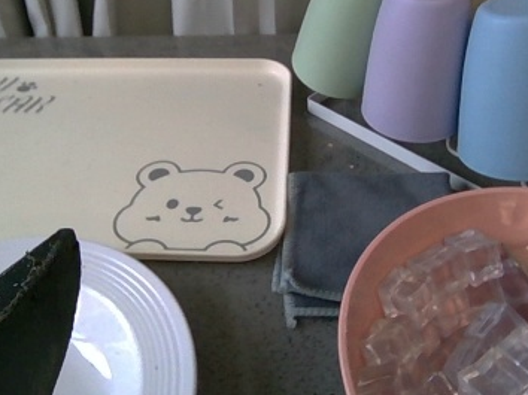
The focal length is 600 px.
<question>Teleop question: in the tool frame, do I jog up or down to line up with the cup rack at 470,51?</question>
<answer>down</answer>
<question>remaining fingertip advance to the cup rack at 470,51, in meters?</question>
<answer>0.274 m</answer>
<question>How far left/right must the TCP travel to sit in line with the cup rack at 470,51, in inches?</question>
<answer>4.5 in right</answer>
